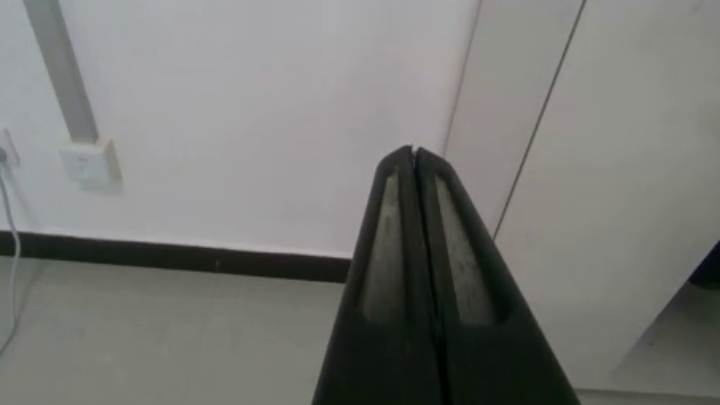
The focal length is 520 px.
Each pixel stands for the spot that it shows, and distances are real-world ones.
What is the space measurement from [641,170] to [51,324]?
91.4cm

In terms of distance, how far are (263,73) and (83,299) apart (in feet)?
1.752

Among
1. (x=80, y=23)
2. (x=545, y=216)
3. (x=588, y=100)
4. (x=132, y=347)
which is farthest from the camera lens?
(x=132, y=347)

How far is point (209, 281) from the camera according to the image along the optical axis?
96.6cm

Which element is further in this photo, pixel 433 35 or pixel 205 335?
pixel 205 335

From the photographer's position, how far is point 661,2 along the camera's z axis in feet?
1.204

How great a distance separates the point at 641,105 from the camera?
0.427 metres

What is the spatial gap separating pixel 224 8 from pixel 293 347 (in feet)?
1.838

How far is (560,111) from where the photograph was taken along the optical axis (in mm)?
430

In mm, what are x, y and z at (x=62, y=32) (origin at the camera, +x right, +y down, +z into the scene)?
(-388, -222, 670)

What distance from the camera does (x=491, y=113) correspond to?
0.561 metres

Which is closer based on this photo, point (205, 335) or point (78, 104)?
point (78, 104)

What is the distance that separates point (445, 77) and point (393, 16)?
11.3cm

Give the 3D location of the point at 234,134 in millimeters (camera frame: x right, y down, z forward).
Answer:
(-189, -104, 778)

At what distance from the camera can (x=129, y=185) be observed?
0.845 metres

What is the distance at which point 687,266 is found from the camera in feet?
1.866

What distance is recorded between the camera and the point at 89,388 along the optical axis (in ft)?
2.699

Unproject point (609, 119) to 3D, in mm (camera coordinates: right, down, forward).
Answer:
(215, -71, 437)

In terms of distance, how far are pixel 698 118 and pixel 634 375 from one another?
53.0 centimetres

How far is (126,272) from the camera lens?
958 mm

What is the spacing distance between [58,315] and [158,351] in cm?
18.9

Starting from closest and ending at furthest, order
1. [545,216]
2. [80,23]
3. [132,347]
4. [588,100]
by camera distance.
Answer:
[588,100] < [545,216] < [80,23] < [132,347]
